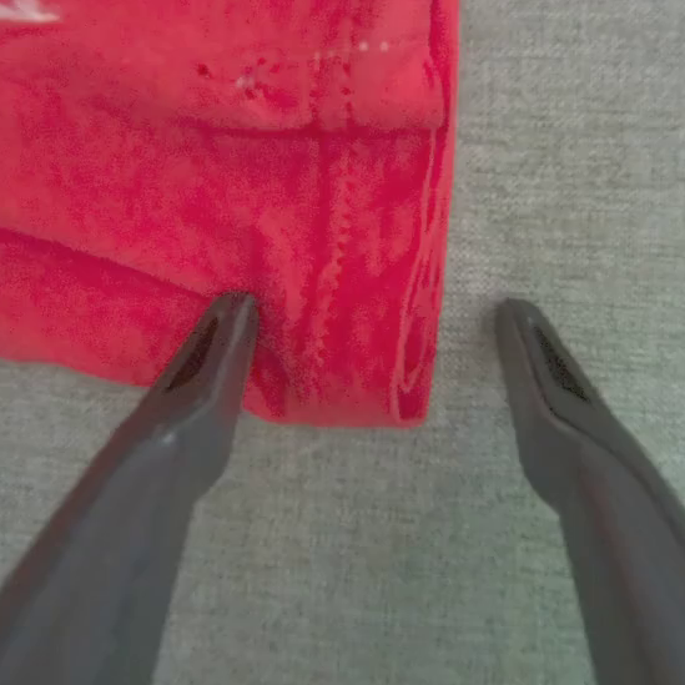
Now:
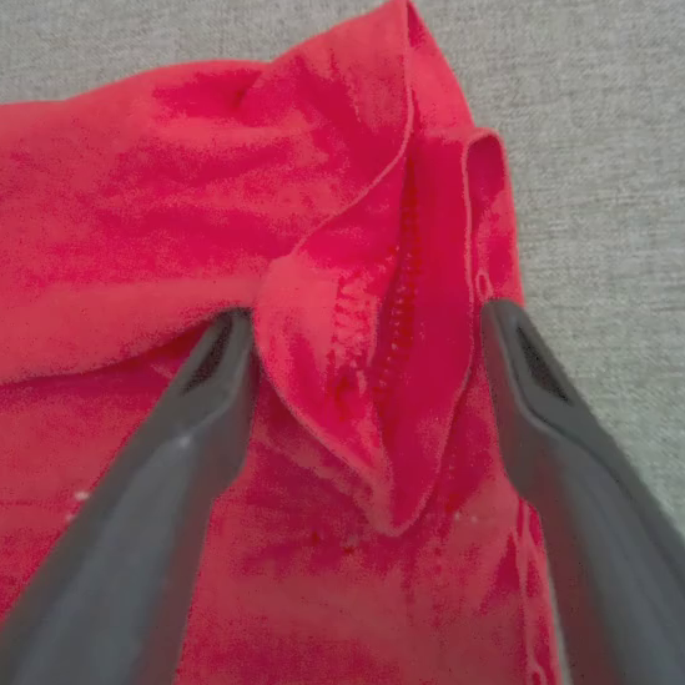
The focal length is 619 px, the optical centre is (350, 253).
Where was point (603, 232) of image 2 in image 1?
out of view
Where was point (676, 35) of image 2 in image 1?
out of view
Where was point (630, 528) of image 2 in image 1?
on the gripper
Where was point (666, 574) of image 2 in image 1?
on the gripper
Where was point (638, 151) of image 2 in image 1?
out of view
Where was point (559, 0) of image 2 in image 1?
out of view
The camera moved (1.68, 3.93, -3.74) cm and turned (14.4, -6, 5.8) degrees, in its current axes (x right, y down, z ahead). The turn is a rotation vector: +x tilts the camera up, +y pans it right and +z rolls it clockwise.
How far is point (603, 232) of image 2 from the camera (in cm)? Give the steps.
Match in image 1: out of view, so can't triangulate
Depth ≈ 11.9 cm
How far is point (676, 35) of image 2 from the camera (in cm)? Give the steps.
Match in image 1: out of view, so can't triangulate
Depth ≈ 12.7 cm
